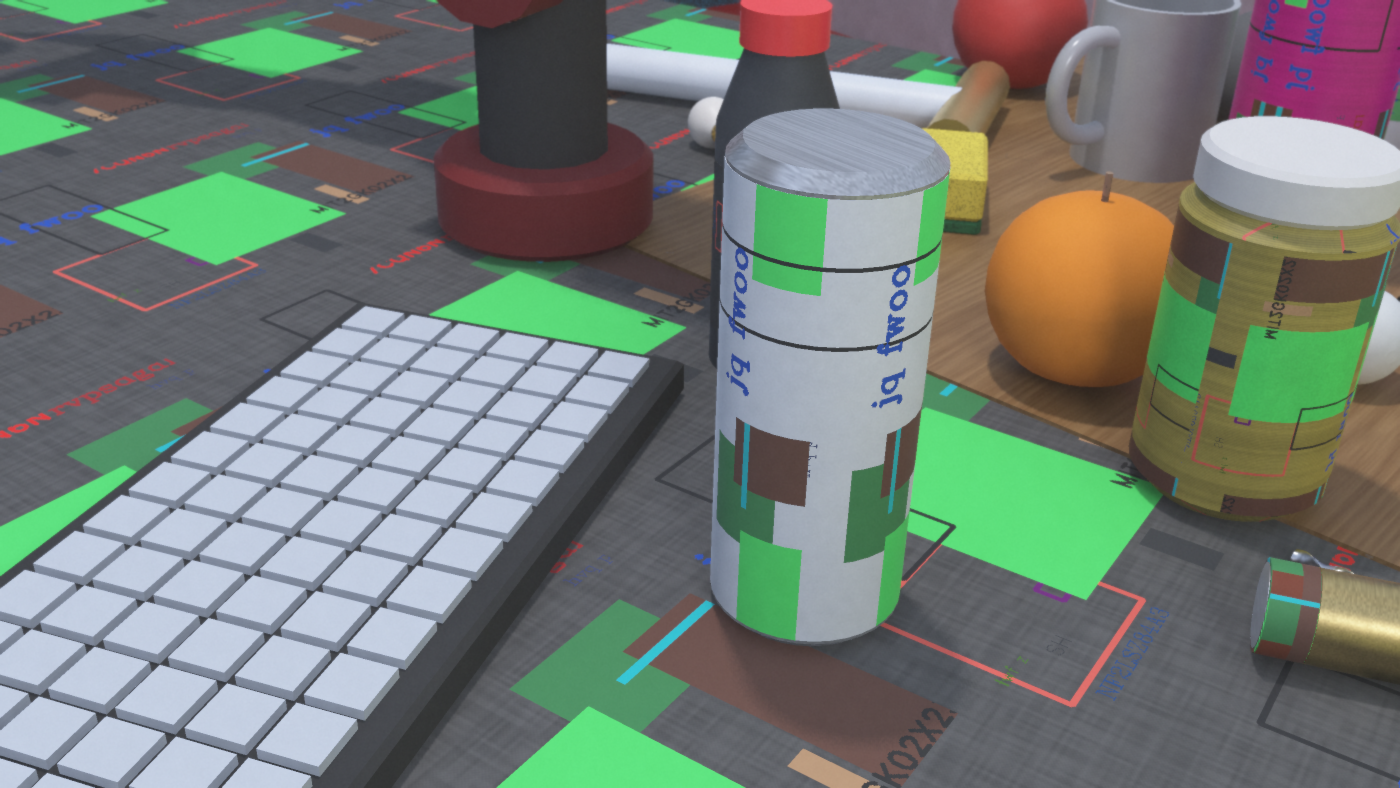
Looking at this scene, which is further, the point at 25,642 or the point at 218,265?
the point at 218,265

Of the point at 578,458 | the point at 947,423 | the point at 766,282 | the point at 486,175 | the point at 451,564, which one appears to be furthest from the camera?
the point at 486,175

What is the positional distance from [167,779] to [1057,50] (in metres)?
0.634

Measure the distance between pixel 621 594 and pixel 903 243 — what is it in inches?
5.35

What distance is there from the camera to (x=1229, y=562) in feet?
1.342

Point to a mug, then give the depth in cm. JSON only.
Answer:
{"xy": [1144, 86], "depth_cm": 66.1}

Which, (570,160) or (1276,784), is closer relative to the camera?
(1276,784)

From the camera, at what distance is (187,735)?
316 mm

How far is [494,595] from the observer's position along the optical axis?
0.364 meters

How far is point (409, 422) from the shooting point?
439mm

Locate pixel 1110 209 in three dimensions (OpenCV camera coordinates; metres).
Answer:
(0.139, -0.063, 0.469)

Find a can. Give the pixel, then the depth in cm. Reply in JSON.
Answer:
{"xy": [821, 367], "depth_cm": 32.5}

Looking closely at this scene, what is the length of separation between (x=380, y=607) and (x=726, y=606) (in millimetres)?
91

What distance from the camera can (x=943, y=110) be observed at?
695 mm

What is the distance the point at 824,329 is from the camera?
0.320 metres

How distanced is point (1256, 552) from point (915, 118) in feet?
1.218

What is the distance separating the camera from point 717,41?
2.931ft

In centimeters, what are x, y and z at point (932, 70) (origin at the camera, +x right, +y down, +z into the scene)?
(14.3, -19.8, 84.8)

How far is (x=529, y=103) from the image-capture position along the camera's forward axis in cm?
56.5
